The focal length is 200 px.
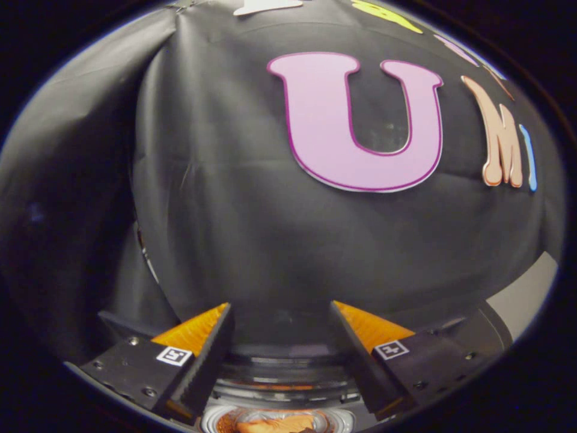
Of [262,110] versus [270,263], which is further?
[270,263]

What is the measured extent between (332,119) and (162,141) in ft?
0.932

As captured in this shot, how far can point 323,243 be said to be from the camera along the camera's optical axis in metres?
0.344

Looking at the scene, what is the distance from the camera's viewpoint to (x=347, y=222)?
333mm

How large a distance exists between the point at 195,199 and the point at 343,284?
0.332 metres

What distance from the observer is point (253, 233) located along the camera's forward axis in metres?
0.345

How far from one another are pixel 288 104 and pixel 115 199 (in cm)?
33.3

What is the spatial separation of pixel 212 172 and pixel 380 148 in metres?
0.291

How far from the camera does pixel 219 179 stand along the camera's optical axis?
32.3 cm

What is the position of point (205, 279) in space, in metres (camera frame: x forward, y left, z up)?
(0.339, 0.160, -0.138)

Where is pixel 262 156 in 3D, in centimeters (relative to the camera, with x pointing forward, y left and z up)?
(31.7, 4.3, 11.7)

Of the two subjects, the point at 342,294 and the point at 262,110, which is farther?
the point at 342,294

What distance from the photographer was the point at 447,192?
0.291 meters

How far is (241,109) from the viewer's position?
29.2 centimetres

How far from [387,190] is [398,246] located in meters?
0.125

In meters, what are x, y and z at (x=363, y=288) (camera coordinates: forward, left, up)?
(0.354, -0.154, -0.167)

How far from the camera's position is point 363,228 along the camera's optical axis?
33.2cm

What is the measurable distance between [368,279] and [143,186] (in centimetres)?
45.9

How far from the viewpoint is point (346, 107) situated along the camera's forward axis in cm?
27.1

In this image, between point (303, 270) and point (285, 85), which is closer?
point (285, 85)

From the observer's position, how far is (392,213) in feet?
1.048
